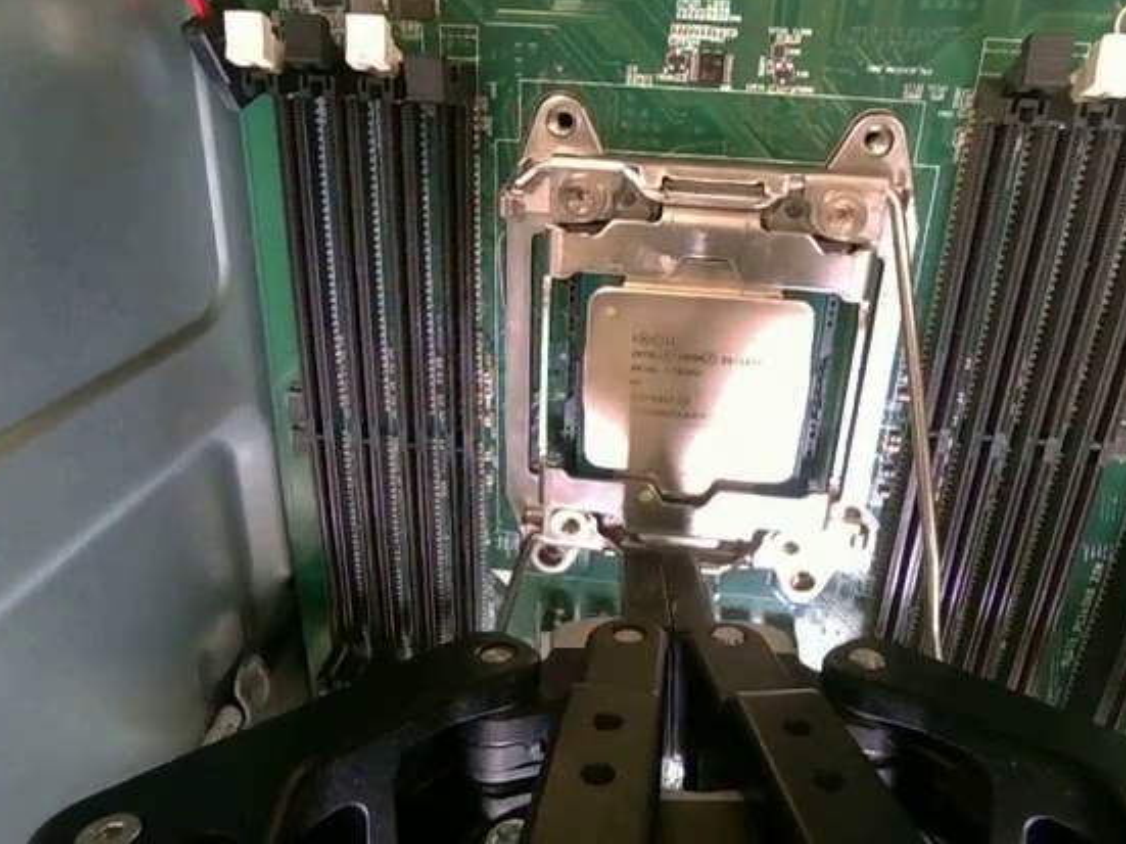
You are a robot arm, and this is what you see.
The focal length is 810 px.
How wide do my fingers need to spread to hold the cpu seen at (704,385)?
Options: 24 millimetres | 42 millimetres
42 millimetres
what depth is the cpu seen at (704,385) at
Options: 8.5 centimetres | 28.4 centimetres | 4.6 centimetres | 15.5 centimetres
15.5 centimetres
